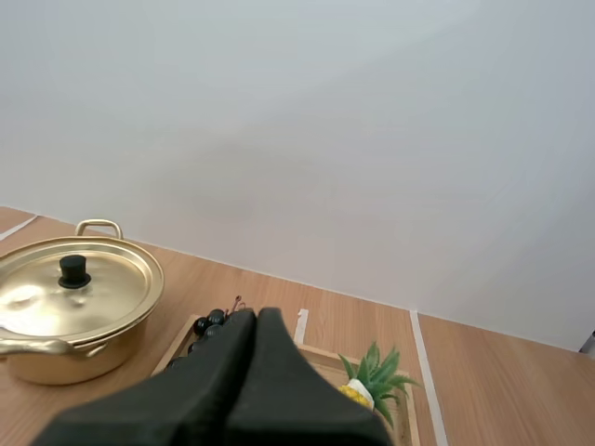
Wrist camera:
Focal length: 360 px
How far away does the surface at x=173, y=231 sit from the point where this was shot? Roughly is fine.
~56 cm
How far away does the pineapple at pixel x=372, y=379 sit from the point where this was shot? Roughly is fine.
~34 cm
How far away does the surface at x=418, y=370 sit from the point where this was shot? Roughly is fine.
~45 cm
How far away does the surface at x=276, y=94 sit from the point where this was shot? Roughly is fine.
~44 cm
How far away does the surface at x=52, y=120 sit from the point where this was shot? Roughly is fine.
~51 cm
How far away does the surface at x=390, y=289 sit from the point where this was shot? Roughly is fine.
~54 cm
